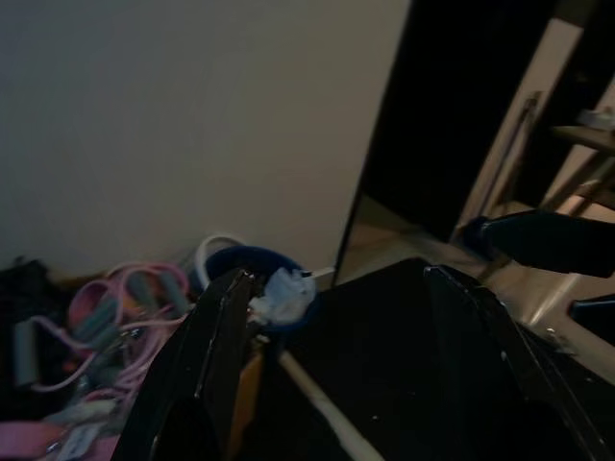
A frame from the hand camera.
Assess if point (345, 114) is at a larger distance from the camera than point (155, 295). Write 1 for yes and 0 for no.
Answer: 1
What's the depth of point (93, 327) in this frame? I need it in metres.
Answer: From where the picture was taken, point (93, 327) is about 0.587 metres away.
For point (375, 100) and point (493, 335), which is farther from the camera?
Answer: Between point (375, 100) and point (493, 335), the one lying at greater depth is point (375, 100).
How far into the scene is point (160, 271), counting from the camera? I need it in metres.
Answer: Point (160, 271) is at a depth of 0.753 metres.
Work out how far point (291, 400) is from the camera's viewpoint. I need it in metres.
Answer: The camera's distance to point (291, 400) comes out to 0.868 metres.
